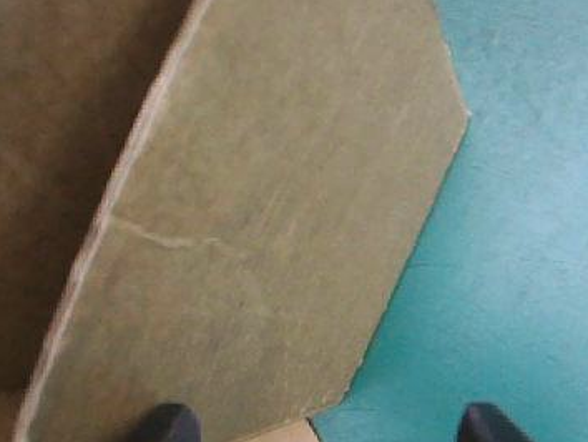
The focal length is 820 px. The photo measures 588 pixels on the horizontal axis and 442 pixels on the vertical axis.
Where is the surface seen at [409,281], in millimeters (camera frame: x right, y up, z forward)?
(37, -19, 261)

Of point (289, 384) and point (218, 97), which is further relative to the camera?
point (289, 384)

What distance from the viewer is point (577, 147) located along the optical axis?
0.836ft

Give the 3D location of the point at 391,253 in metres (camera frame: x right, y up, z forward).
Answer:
(0.028, -0.009, 0.234)

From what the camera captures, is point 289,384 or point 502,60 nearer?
point 289,384

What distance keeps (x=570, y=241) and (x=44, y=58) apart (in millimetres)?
198

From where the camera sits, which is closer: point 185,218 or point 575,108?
point 185,218

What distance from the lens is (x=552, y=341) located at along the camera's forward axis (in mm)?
249

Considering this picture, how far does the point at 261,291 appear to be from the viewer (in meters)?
0.148

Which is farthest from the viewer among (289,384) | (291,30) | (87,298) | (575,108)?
(575,108)

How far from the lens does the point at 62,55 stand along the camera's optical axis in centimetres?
9.2

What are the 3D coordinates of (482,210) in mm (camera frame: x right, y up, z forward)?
(60, 3, 259)

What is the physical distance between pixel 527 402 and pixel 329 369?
6.8 cm

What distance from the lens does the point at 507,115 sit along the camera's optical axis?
0.261 m

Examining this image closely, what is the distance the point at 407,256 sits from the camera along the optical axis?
0.258 metres

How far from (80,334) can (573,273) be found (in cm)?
18.8

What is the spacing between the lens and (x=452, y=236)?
260 mm

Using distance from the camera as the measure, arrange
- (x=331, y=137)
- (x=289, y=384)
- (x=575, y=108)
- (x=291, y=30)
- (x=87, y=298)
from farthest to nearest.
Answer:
(x=575, y=108) > (x=289, y=384) > (x=331, y=137) > (x=291, y=30) > (x=87, y=298)

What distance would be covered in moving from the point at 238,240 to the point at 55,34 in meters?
0.050

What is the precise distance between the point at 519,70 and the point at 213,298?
0.552ft

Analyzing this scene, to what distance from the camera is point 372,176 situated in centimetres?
18.5

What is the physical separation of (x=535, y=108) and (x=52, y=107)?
196mm

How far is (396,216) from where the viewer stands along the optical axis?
0.726ft
